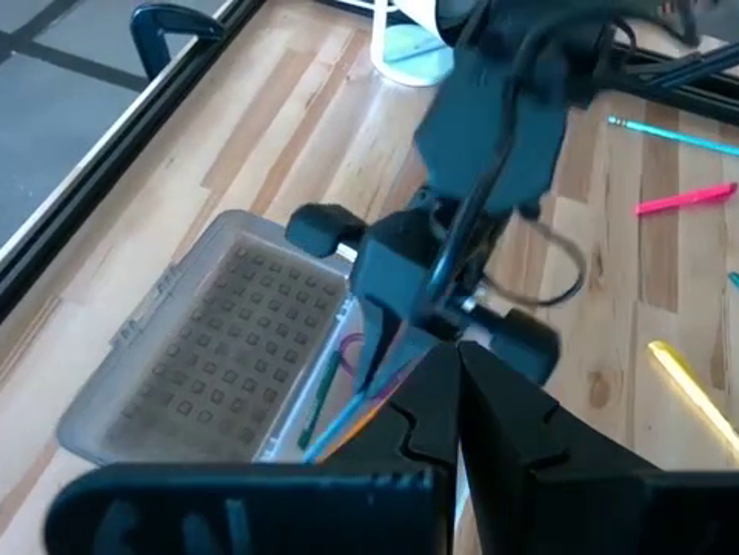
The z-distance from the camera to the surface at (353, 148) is 531 mm.
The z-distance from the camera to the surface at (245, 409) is 388 mm.
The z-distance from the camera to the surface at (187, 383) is 397 mm.
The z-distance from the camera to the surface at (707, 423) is 392 mm.
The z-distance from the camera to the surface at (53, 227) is 445 mm.
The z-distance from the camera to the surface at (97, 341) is 413 mm.
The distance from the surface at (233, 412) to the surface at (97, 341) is 125 mm.
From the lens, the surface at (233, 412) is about 386 mm away.
